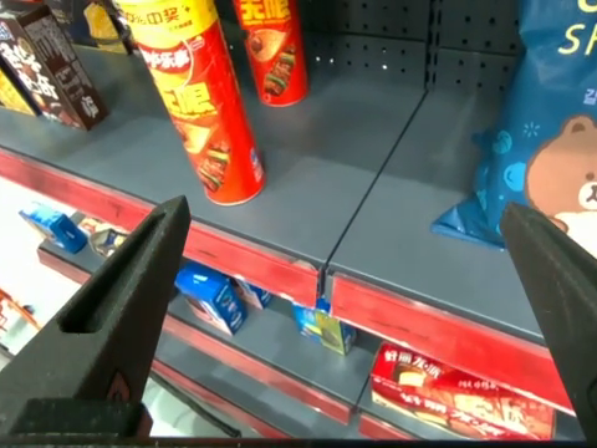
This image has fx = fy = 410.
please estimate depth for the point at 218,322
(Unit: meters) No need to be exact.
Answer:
About 0.75 m.
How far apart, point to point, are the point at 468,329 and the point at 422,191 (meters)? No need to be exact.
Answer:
About 0.14 m.
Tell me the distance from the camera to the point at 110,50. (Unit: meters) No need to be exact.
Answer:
About 0.70 m.
